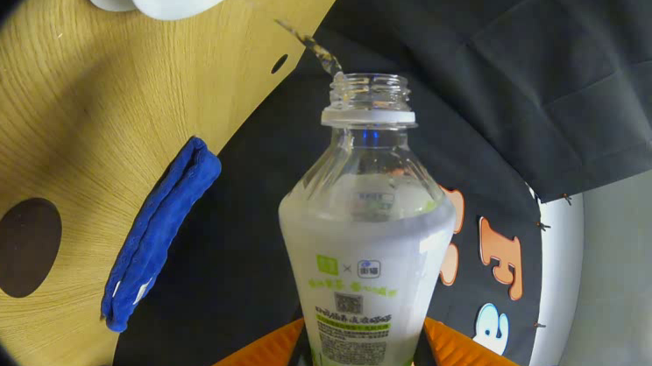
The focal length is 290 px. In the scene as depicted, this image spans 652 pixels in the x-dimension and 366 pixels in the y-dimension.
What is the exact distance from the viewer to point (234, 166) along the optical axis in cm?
56.7

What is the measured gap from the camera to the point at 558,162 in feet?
3.12

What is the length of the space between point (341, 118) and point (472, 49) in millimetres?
890

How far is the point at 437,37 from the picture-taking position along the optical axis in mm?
694

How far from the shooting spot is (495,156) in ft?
3.24

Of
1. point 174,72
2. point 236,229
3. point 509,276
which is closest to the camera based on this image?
point 174,72

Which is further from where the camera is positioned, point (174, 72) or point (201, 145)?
point (201, 145)

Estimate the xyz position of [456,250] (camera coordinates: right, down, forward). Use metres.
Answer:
(0.350, 0.209, 0.687)

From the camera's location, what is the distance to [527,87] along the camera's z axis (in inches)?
29.54

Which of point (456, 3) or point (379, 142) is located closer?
point (379, 142)

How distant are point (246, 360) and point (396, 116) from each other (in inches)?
4.50

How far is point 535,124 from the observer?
0.84 m

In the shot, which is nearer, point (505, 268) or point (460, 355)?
point (460, 355)

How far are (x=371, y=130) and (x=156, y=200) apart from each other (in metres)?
0.40

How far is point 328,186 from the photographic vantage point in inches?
3.19

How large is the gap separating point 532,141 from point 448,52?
55.9 cm

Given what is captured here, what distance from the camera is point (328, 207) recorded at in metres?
0.08

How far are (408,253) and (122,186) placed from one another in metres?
0.33

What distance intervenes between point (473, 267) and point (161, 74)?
845 millimetres

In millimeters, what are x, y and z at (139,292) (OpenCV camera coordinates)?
(-325, 203, 370)

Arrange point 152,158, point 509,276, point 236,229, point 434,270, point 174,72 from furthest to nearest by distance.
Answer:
1. point 509,276
2. point 236,229
3. point 152,158
4. point 174,72
5. point 434,270

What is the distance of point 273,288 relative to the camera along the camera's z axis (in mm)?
487

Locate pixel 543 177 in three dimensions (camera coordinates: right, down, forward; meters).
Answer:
(1.027, -0.043, 1.055)
